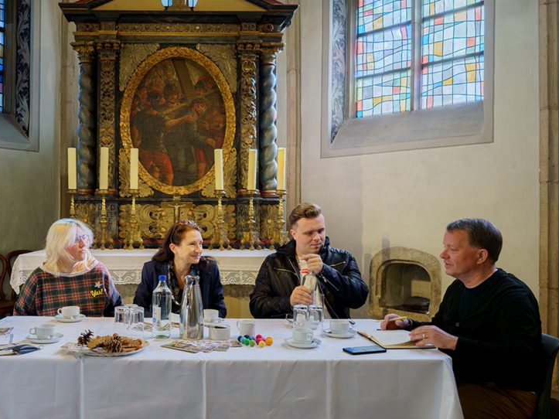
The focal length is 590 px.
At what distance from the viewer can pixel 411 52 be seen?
7.26 meters

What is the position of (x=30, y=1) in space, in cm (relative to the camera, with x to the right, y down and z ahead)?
(-312, -261, 729)

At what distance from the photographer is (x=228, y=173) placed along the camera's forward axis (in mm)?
6629

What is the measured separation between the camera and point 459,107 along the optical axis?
669 cm

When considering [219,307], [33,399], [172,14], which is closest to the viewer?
[33,399]

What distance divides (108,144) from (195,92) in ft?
3.73

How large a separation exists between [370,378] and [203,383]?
0.69 m

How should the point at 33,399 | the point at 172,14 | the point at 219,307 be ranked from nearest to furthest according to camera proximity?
the point at 33,399, the point at 219,307, the point at 172,14

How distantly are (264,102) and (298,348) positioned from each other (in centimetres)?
446

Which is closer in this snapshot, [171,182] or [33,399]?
[33,399]

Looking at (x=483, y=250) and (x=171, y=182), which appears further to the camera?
(x=171, y=182)

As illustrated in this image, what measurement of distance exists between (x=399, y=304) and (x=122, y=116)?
398 centimetres

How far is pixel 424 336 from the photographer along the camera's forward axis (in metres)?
2.62

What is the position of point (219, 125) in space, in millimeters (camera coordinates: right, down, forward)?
(-674, -949, 6627)

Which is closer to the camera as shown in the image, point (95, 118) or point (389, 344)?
point (389, 344)

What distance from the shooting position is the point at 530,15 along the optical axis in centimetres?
571

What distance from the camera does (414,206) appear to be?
6721mm

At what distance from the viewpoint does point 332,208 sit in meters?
7.45

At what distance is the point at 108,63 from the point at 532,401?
5.50 meters

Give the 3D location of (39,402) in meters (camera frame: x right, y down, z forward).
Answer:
(-0.99, 0.79, 2.39)

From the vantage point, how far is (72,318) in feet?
10.4

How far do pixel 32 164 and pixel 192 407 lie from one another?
18.8ft

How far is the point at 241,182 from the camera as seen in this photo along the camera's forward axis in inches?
259
